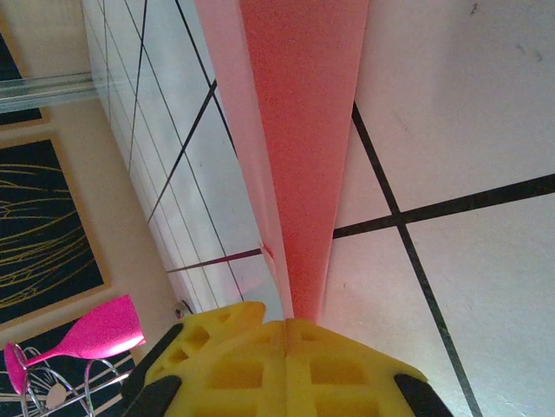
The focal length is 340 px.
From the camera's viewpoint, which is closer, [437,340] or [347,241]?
[437,340]

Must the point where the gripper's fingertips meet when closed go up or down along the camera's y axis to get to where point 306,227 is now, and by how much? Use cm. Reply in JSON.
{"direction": "up", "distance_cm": 2.9}

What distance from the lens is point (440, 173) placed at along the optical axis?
93 millimetres

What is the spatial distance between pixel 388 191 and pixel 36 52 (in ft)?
2.32

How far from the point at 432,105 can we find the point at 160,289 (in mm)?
702

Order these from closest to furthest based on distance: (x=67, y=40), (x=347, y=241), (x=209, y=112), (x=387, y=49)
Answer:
(x=387, y=49) < (x=347, y=241) < (x=209, y=112) < (x=67, y=40)

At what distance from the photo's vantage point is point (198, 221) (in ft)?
1.08

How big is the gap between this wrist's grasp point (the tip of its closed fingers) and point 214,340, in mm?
60

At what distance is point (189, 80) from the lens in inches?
9.02

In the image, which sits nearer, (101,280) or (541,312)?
(541,312)

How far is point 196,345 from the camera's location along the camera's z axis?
14.8cm

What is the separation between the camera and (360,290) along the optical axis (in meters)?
0.14

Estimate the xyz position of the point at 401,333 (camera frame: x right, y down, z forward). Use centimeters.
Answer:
(4.7, 4.6, 12.9)

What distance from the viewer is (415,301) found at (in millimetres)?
117

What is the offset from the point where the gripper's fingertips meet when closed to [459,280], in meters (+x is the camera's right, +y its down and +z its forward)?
(0.051, -0.015, 0.006)

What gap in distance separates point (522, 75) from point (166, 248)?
0.54 m

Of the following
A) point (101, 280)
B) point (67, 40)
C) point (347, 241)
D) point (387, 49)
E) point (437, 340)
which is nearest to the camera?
point (387, 49)

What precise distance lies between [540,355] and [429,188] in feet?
0.17

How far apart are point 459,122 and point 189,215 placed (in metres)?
0.30

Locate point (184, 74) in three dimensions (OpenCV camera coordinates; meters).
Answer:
(-0.063, -0.094, 0.233)

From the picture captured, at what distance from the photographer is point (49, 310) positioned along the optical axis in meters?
0.63

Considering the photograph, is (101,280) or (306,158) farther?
(101,280)

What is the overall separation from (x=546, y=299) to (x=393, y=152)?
0.05m

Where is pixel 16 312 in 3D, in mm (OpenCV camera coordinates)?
(-467, 179, 607)

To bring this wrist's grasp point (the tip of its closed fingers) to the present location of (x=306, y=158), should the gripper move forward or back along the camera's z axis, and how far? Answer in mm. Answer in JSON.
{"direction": "forward", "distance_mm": 23}

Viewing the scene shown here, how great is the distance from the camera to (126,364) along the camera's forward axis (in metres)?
0.66

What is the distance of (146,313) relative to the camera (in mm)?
689
